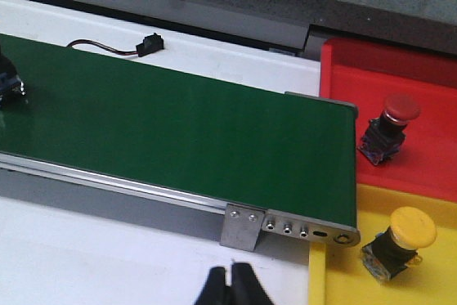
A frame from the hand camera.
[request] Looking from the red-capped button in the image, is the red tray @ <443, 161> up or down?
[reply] Down.
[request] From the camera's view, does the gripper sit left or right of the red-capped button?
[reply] Left.
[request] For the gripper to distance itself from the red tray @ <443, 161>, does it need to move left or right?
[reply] Left.
